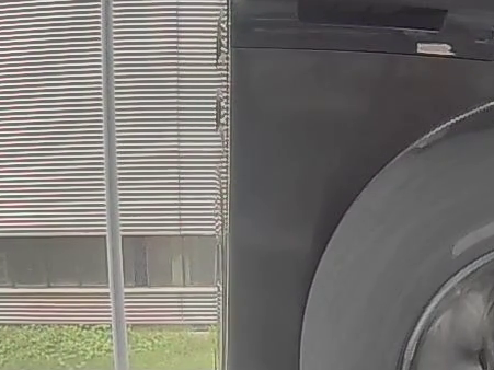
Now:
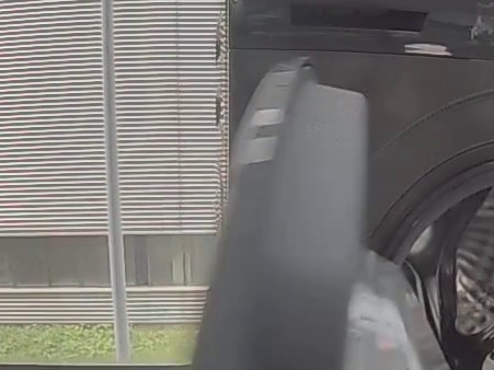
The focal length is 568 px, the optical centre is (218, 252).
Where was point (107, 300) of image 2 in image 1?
[106, 301]
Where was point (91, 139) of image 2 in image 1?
[90, 139]
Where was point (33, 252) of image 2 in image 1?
[28, 258]
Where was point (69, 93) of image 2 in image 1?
[66, 95]
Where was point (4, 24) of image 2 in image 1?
[0, 24]
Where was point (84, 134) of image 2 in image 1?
[83, 134]
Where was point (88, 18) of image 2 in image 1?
[86, 17]
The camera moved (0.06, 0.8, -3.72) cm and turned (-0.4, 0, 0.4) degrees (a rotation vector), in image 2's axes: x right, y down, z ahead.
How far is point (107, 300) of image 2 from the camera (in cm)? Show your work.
Same point in image 1: (106, 301)
Lens distortion: small
Without the rotation = (106, 301) rotated by (0.4, 0, -0.4) degrees = (106, 298)
Disparity in y = 298 - 300 = -2 px, too small to triangulate
Depth by eye ≈ 124.5 cm
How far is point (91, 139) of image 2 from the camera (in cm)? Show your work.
Same point in image 1: (90, 139)
Lens distortion: small
Without the rotation = (90, 139) rotated by (0.4, 0, -0.4) degrees = (89, 136)
Disparity in y = 136 - 139 = -3 px, too small to triangulate
Depth by eye ≈ 114.2 cm
